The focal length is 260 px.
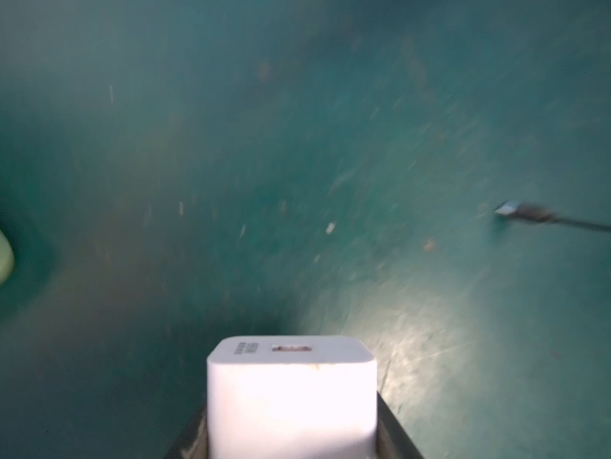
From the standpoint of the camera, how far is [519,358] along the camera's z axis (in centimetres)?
13.5

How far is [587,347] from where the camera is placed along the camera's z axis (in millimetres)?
141

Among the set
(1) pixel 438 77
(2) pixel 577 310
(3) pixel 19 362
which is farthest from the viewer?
(1) pixel 438 77

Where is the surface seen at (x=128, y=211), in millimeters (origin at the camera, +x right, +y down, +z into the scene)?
(-94, -9, 131)

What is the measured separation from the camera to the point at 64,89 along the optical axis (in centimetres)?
14.5

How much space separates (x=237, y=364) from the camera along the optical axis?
6.6cm

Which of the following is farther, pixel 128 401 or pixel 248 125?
pixel 248 125

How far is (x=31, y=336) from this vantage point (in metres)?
0.111

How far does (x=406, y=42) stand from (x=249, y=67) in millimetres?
104

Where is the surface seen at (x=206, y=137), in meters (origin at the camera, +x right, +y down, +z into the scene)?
(-0.057, -0.048, 0.147)

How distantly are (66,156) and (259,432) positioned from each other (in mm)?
163

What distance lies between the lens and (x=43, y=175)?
13.1 centimetres

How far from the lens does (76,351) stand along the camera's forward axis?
0.367 ft

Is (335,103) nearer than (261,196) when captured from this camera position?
No

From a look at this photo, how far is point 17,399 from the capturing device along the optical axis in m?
0.104

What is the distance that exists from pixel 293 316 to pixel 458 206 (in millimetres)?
111

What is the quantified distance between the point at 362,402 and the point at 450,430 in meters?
0.092

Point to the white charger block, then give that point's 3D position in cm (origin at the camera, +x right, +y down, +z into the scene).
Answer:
(291, 397), at (-0.4, 4.2, 6.5)
